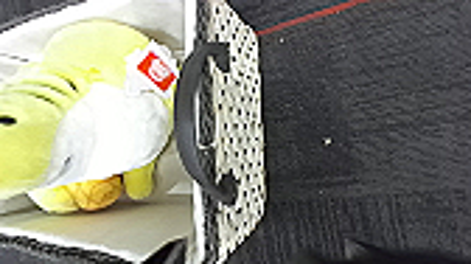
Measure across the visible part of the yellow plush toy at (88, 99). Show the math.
True size ~ 24.3 cm
Edges: (88, 23), (88, 209)
Apparent size = 209 - 23 = 186 px
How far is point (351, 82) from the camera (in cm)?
31.9
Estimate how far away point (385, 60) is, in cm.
30.4
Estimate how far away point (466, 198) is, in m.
0.270
